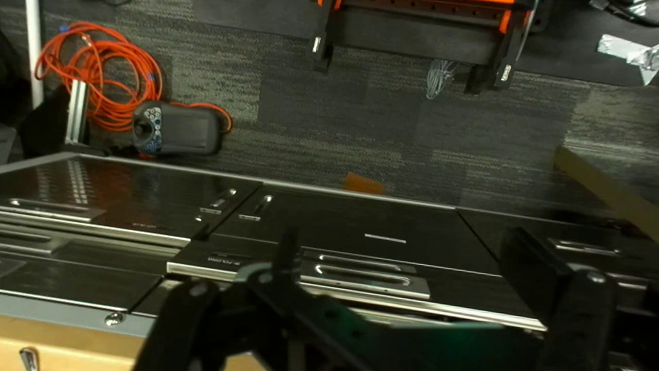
How far back from the point at (267, 15) is the point at (304, 271) along the optical axis? Answer in centimetres.
Answer:
By about 11.0 cm.
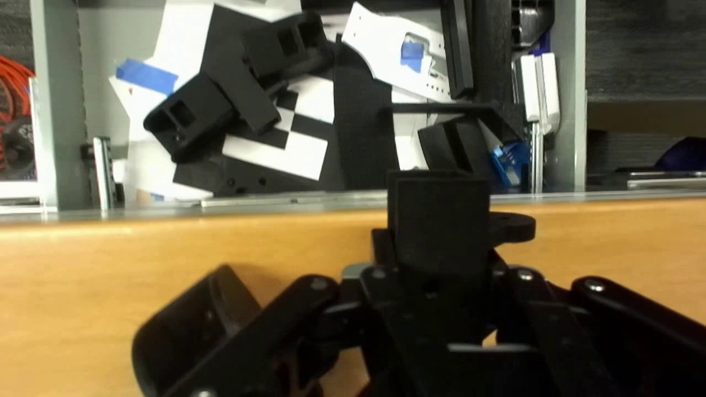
How far back from the point at (242, 373) is the point at (259, 35) along the optical axis? Answer in centimetres.
Answer:
By about 29.6 cm.
